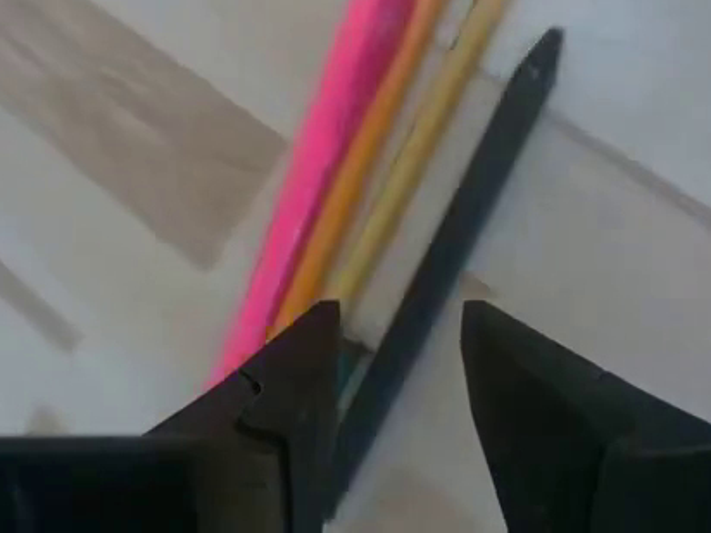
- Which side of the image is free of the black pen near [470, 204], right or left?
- Left
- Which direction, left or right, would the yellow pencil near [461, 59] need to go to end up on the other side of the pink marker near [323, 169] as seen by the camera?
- Left
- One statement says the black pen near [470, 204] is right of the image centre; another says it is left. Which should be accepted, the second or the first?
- The first
